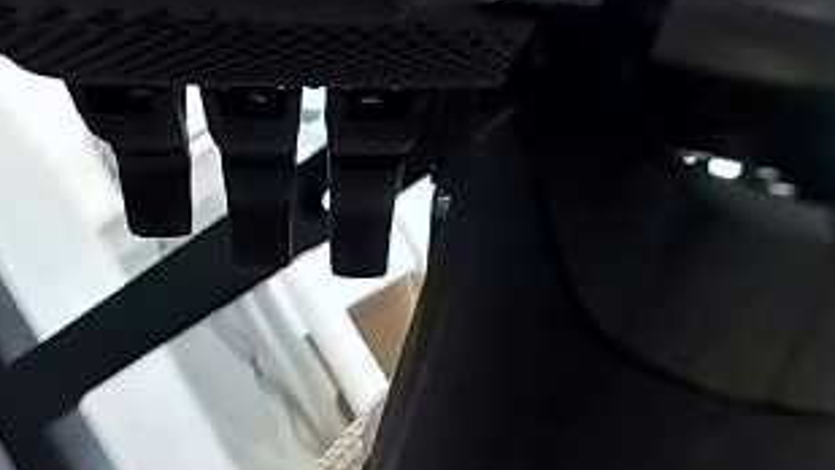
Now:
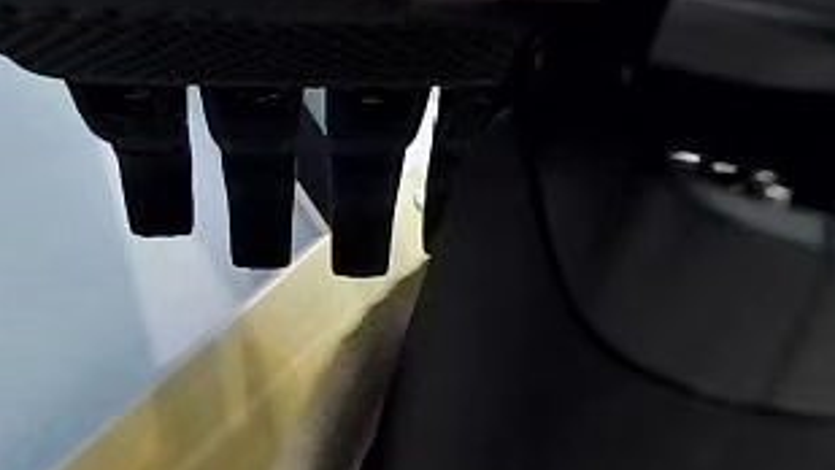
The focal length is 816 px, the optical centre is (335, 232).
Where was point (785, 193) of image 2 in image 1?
on the gripper
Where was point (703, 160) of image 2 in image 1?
on the gripper
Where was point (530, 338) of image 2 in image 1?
on the gripper
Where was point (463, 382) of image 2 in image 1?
on the gripper
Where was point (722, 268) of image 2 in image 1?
on the gripper
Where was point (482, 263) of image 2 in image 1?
on the gripper
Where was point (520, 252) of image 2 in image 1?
on the gripper
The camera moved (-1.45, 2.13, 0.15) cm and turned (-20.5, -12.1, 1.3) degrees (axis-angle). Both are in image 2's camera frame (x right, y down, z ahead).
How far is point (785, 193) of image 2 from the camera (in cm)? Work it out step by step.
Match in image 1: it moves with the camera, so can't triangulate
Depth by eye ≈ 5.3 cm
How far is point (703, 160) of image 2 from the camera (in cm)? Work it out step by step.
Match in image 1: it moves with the camera, so can't triangulate
Depth by eye ≈ 5.3 cm
